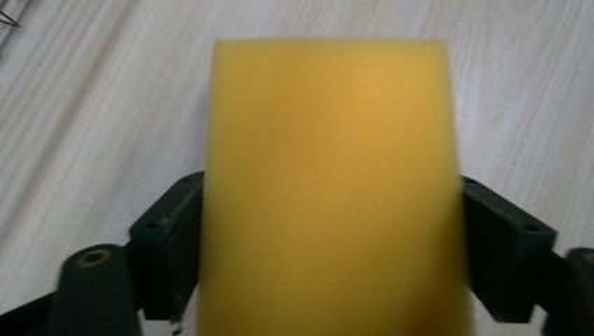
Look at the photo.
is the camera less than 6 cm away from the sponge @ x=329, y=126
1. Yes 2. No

2

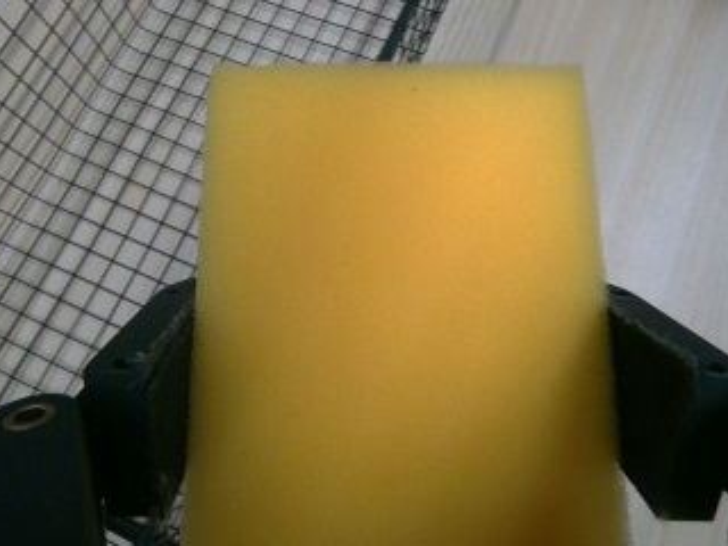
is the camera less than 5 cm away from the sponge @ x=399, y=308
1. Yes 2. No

2

